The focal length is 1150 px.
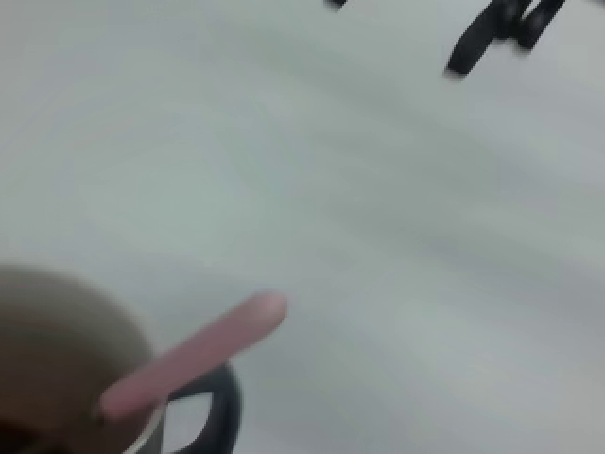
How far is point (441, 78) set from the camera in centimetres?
66.9

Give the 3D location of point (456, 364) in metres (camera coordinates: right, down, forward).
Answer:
(0.062, 0.055, 0.482)

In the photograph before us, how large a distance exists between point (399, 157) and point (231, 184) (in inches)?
4.10

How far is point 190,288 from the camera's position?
46.4 centimetres

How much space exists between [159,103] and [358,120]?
10.9cm

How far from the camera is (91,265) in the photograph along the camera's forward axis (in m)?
0.454

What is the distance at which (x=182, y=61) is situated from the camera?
0.594m

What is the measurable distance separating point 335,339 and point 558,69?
325 millimetres

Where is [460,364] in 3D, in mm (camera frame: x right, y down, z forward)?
(63, 56, 483)

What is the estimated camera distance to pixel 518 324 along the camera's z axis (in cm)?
51.7

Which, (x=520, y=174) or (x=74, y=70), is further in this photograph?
(x=520, y=174)

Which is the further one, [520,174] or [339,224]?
[520,174]

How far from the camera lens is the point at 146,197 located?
49.8 cm

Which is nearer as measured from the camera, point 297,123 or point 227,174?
point 227,174

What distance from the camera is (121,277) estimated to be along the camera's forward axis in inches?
17.91

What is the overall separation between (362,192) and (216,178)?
74 mm

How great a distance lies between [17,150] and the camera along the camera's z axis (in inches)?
19.44

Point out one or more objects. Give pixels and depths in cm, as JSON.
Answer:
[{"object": "pale pink spoon", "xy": [191, 358], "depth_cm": 28.9}]
